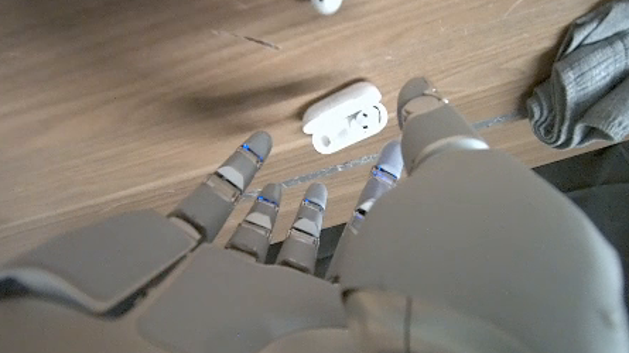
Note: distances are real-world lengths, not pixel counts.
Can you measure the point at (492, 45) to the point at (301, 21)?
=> A string stretched from the point at (492, 45) to the point at (301, 21) would measure 15 centimeters.
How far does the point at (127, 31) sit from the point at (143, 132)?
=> The point at (143, 132) and the point at (127, 31) sit about 8 centimeters from each other.
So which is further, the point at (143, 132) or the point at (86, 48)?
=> Given the point at (143, 132) and the point at (86, 48), the farther one from the lens is the point at (143, 132).
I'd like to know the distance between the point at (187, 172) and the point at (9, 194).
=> In the real scene, the point at (187, 172) and the point at (9, 194) are separated by 13 centimeters, point to point.
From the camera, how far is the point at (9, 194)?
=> Seen from the camera, the point at (9, 194) lies at a depth of 24 centimeters.
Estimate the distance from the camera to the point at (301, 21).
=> The point at (301, 21) has a depth from the camera of 17 centimeters.
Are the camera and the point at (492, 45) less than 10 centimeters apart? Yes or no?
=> no
